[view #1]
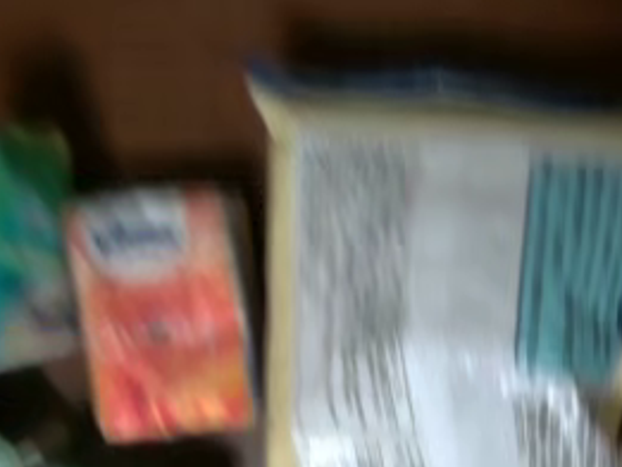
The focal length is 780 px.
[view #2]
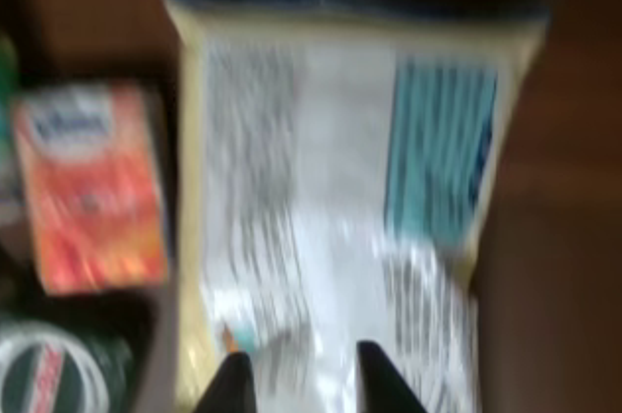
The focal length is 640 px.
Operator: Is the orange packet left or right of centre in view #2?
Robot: left
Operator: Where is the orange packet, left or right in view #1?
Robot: left
